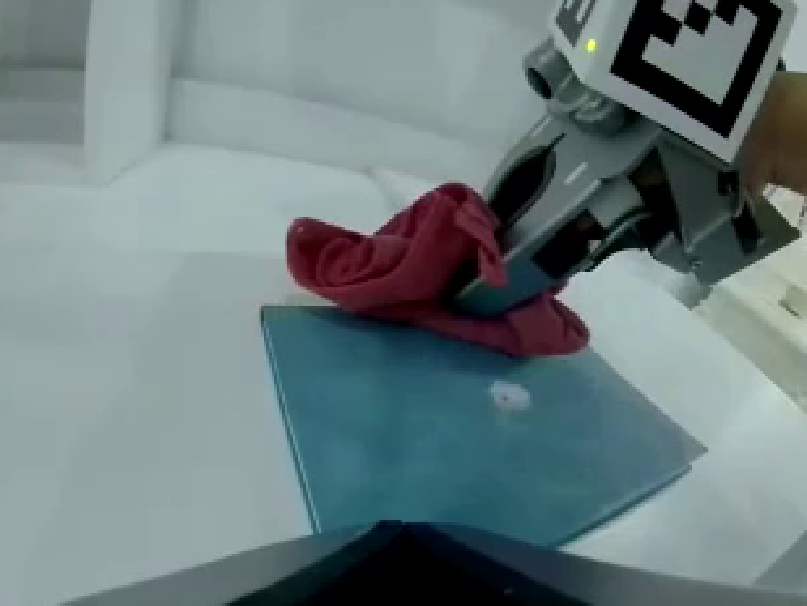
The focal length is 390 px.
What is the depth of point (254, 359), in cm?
16.4
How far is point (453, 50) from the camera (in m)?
0.490
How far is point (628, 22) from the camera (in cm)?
8.9
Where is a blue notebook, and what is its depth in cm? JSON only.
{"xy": [403, 424], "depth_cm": 15.0}
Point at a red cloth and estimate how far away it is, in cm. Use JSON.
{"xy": [393, 275], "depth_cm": 18.2}
